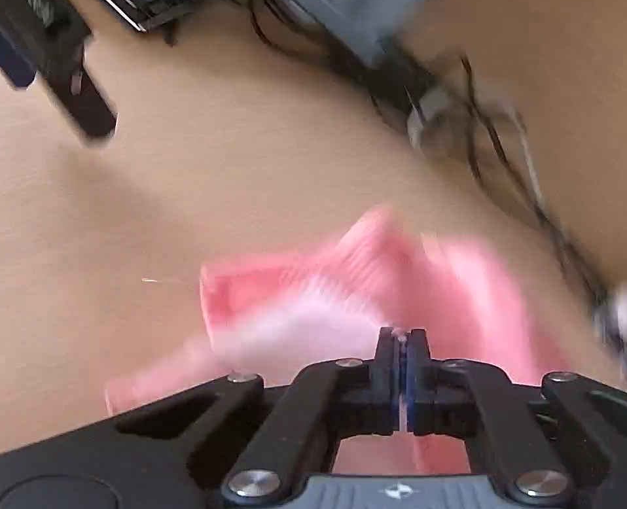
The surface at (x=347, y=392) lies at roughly 9.5 cm from the camera.
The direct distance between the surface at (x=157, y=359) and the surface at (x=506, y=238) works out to 32.5 cm.
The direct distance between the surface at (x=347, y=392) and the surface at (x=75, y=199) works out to 22.8 cm.
